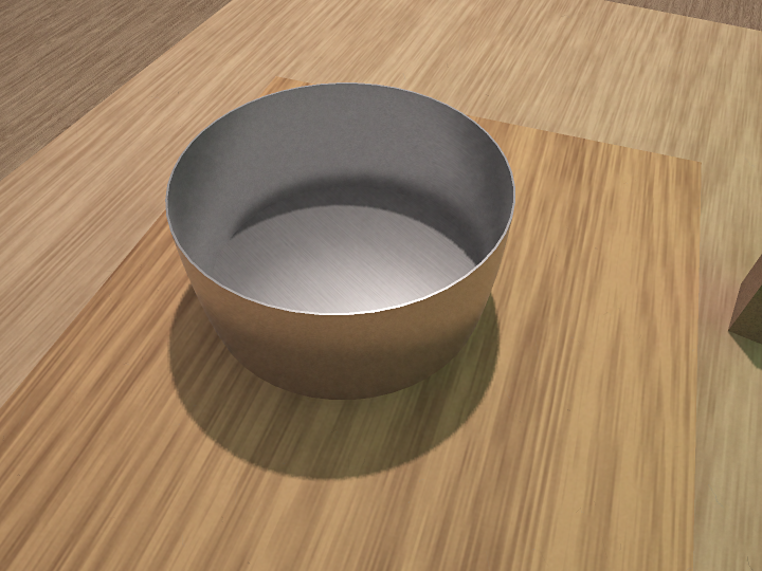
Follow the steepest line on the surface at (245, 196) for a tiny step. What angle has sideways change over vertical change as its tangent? About 6 deg.
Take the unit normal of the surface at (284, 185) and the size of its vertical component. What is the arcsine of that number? About 8 deg.
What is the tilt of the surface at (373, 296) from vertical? About 90 deg.
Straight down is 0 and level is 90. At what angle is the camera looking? About 40 deg.
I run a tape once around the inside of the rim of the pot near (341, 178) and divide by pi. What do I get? About 22.4cm.
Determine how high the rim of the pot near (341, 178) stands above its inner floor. About 9.9cm.
